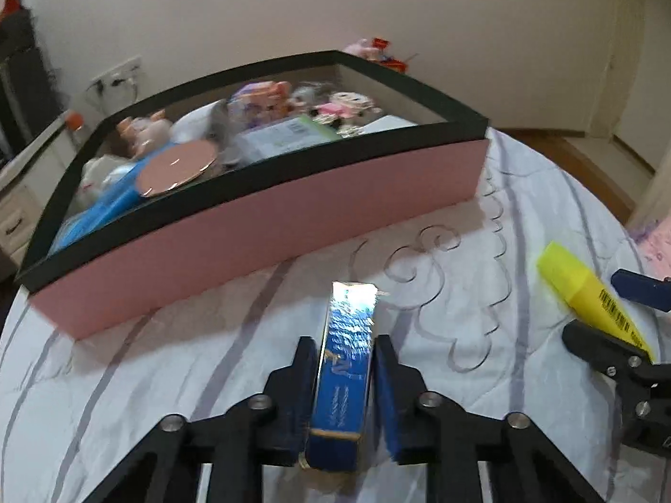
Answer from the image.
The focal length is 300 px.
> How wide is the blue box @ <346, 362>, so I know how far to open the claw? [m] No need to be exact. Number only.
0.02
> Next, the distance between the bed quilt @ <205, 385> and the pink box @ <272, 238>. [m] No need to be exact. Number only.
0.07
